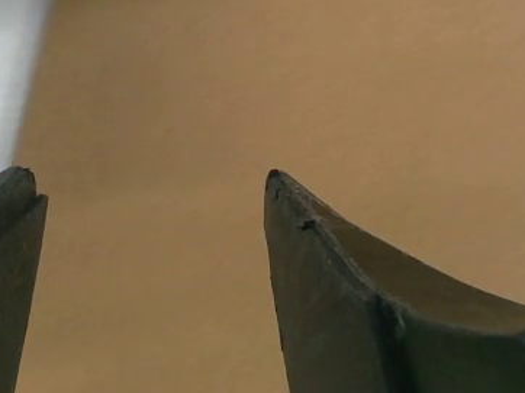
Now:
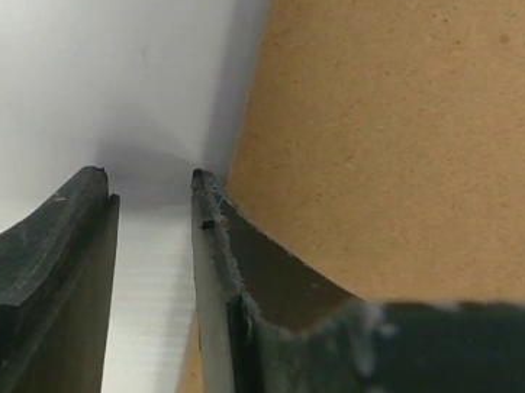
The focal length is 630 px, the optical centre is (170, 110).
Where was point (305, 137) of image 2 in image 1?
[97, 95]
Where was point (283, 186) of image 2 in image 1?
[84, 128]
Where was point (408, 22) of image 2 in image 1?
[155, 22]
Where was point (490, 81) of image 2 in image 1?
[202, 56]
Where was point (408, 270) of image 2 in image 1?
[163, 177]
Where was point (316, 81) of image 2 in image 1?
[103, 59]
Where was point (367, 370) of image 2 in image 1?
on the gripper
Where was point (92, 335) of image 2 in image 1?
on the gripper
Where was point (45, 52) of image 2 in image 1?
out of view
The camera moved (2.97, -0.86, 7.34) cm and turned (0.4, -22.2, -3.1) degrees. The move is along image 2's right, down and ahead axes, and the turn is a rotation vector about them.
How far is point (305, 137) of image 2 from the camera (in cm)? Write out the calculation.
In image 1: (97, 95)
Lens distortion: small
With the camera's turn undone = (97, 95) rotated by (-0.4, 22.2, 3.1) degrees = (347, 102)
Parallax in x = 347 − 305 = 42 px
Pixels from centre = 347 − 170 = 177 px
Depth = (focal length × move right − pixels from centre × move ahead) / parallax = (630 × 2.97 − 177 × 7.34) / 42 = (1871.1 − 1299.18) / 42 = 571.92 / 42 = 13.6 cm
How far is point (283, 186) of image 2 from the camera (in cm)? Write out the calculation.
In image 1: (84, 128)
Lens distortion: small
With the camera's turn undone = (84, 128) rotated by (-0.4, 22.2, 3.1) degrees = (331, 135)
Parallax in y = 135 − 186 = -51 px
Pixels from centre = 135 − 110 = 25 px
Depth = (focal length × move down − pixels from centre × move ahead) / parallax = (630 × (-0.86) − 25 × 7.34) / (-51) = (-541.8 − 183.5) / (-51) = -725.3 / (-51) = 14.2 cm
